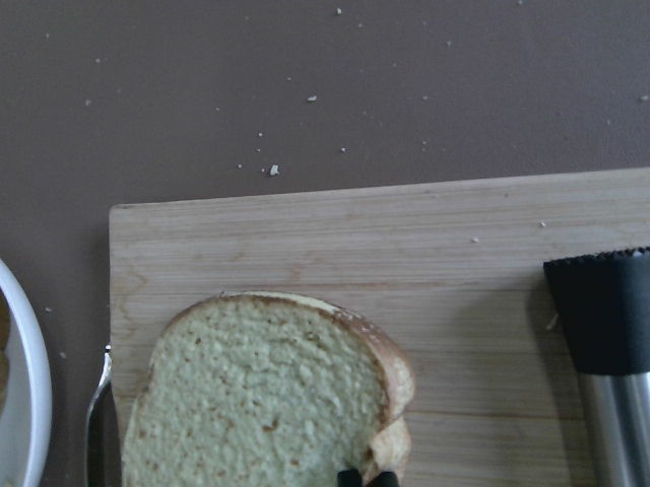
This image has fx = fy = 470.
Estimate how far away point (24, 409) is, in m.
0.238
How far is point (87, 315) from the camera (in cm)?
23.7
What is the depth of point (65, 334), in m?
0.240
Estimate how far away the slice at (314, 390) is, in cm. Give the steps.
Real size ≈ 9.5 cm
Endpoints: (144, 390), (413, 390)
Size in the image = 413 − 144 = 269 px
Depth = focal length × real size / size in the image = 470 × 9.5 / 269 = 16.6 cm
